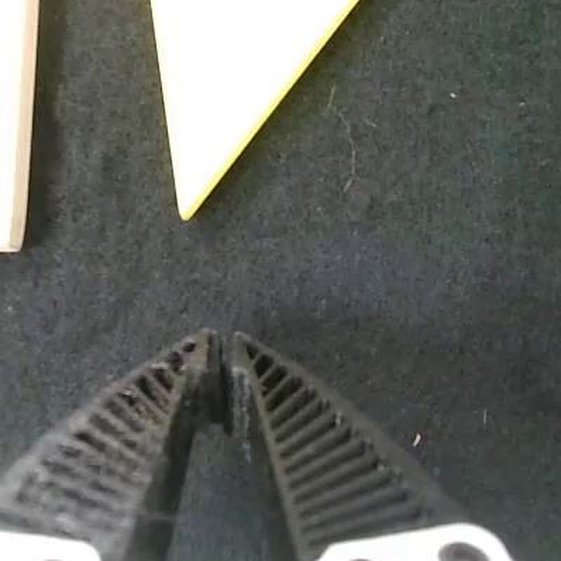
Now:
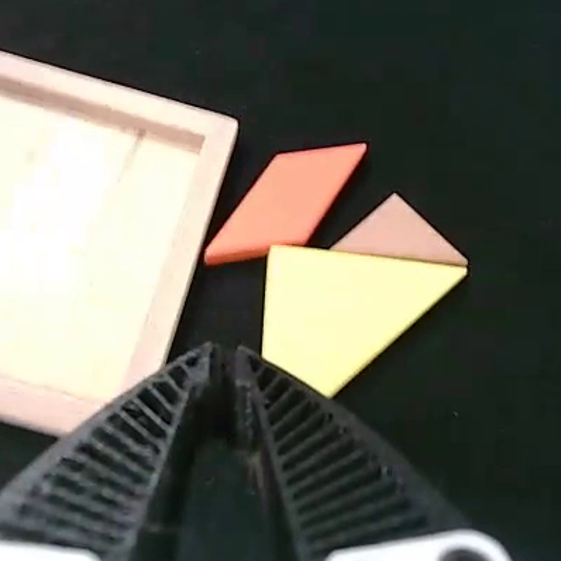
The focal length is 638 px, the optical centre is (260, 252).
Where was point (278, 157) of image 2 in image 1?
out of view
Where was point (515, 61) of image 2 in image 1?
out of view
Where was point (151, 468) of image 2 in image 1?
on the gripper
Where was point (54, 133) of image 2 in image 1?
out of view
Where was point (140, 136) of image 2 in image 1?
out of view
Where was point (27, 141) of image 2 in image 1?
out of view
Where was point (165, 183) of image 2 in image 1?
out of view
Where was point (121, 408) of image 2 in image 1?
on the gripper
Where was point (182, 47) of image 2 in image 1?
out of view
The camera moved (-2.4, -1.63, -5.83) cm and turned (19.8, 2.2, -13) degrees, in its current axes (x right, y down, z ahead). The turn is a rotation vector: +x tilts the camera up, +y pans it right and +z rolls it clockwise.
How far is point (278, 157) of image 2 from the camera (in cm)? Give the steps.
In image 1: out of view, so can't triangulate
Estimated depth ≈ 22.6 cm
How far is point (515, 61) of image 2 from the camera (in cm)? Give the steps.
In image 1: out of view, so can't triangulate
Estimated depth ≈ 26.4 cm
